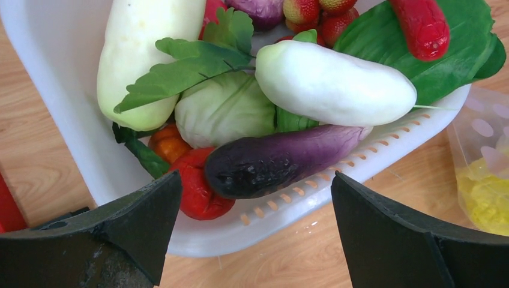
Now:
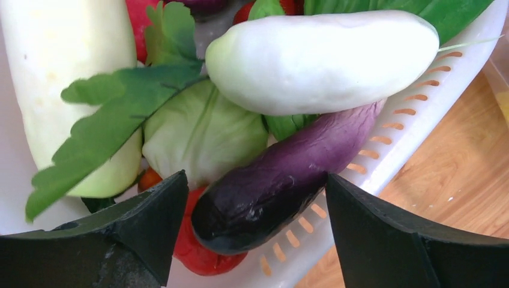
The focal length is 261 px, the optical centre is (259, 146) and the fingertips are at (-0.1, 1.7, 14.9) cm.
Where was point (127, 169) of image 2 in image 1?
[160, 114]
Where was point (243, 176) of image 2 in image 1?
[254, 141]
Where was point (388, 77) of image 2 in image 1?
[377, 109]
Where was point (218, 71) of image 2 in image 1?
[265, 65]
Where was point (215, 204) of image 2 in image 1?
[228, 153]
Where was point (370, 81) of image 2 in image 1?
[364, 107]
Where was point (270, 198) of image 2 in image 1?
[268, 162]
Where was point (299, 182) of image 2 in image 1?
[292, 160]
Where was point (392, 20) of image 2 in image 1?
[390, 74]
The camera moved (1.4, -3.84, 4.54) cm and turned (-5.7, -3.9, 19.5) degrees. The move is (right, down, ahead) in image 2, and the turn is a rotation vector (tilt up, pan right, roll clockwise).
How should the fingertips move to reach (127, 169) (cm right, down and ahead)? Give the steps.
Same point in image 1: (160, 114)
Lens distortion: small
Corrected for the turn = (160, 114) rotated by (5.7, 3.9, -19.5) degrees = (169, 121)
Disparity in y = 121 − 169 = -48 px
Pixels from centre = 121 − 146 = -25 px
Depth = (focal length × move down − pixels from centre × move ahead) / disparity = (261 × (-3.84) − (-25) × 4.54) / (-48) = (-1002.24 − (-113.5)) / (-48) = -888.74 / (-48) = 18.5 cm
Right of the camera = (x − centre x) × depth / focal length = (127 − 259) × 18.5 / 261 = -9.4 cm
Down from the camera = (y − centre y) × depth / focal length = (169 − 146) × 18.5 / 261 = 1.6 cm
Offset = (right, down, depth) − fingertips = (-9.4, 1.6, 18.5) − (-0.1, 1.7, 14.9) = (-9.3, -0.1, 3.6) cm
Between the fingers? no
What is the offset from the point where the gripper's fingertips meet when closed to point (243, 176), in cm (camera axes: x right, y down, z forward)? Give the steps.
Same point in image 1: (254, 141)
Lens distortion: small
Corrected for the turn = (254, 141) rotated by (5.7, 3.9, -19.5) degrees = (266, 114)
Disparity in y = 114 − 176 = -62 px
Pixels from centre = 114 − 146 = -32 px
Depth = (focal length × move down − pixels from centre × move ahead) / disparity = (261 × (-3.84) − (-32) × 4.54) / (-62) = (-1002.24 − (-145.28)) / (-62) = -856.96 / (-62) = 13.8 cm
Right of the camera = (x − centre x) × depth / focal length = (243 − 259) × 13.8 / 261 = -0.8 cm
Down from the camera = (y − centre y) × depth / focal length = (176 − 146) × 13.8 / 261 = 1.6 cm
Offset = (right, down, depth) − fingertips = (-0.8, 1.6, 13.8) − (-0.1, 1.7, 14.9) = (-0.7, -0.1, -1.1) cm
Between the fingers? yes
